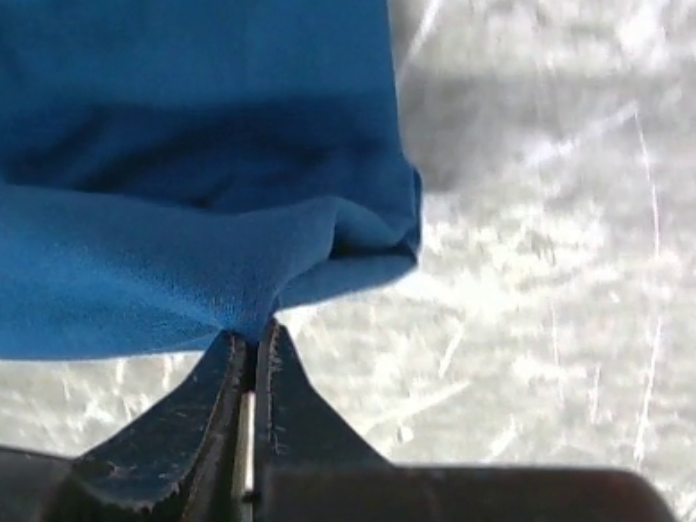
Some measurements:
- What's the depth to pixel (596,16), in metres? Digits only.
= 0.255
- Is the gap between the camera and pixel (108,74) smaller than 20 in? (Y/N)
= Y
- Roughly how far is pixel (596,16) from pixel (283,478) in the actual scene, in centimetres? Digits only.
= 25.7
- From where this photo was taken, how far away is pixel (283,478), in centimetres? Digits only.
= 3.4
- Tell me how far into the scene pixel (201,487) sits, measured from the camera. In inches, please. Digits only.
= 2.7
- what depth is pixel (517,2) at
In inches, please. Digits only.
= 10.1
